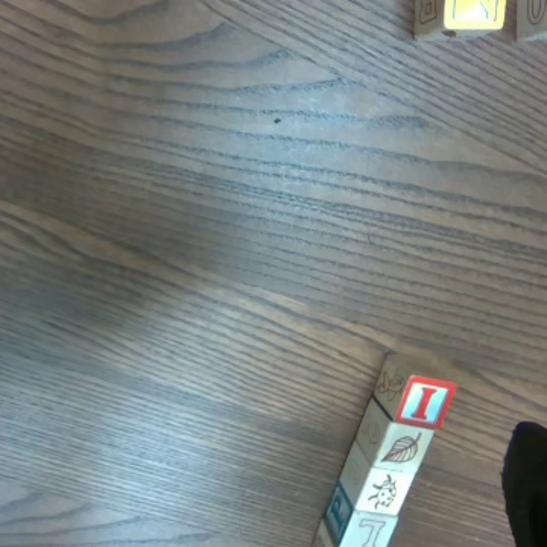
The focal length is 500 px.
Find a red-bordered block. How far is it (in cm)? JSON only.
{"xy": [427, 395], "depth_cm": 27.5}
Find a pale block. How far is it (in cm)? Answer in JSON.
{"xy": [394, 442], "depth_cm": 28.1}
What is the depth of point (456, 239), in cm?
28.5
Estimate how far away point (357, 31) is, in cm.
24.8
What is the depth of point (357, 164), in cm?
26.6
